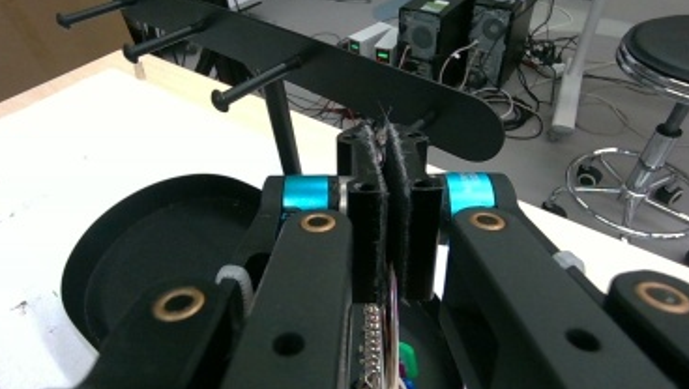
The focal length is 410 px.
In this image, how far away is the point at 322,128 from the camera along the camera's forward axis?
45.3cm

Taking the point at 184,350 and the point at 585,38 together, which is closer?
the point at 184,350

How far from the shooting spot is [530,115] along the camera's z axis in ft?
4.993

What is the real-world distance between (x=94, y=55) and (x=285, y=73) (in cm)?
193.2

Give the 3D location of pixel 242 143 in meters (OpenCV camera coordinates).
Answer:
(-0.109, -0.055, 0.433)

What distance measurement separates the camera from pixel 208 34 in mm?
201

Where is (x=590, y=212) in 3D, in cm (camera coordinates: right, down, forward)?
(67.4, 4.8, 110.7)

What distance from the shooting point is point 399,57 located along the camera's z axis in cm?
153.4

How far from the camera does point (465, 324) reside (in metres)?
0.076

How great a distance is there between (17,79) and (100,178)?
1.591 metres

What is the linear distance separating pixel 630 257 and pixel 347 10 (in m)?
2.250

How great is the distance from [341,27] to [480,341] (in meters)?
2.237

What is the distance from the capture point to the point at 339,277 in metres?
0.062

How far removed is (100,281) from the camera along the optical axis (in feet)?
1.041

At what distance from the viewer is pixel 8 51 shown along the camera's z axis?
1.494 m

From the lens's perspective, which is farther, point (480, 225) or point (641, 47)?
point (641, 47)

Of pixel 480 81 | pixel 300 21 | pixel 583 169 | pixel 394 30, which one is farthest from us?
pixel 300 21

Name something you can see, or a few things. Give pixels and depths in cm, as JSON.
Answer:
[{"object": "bar", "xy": [352, 72], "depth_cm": 15.4}]
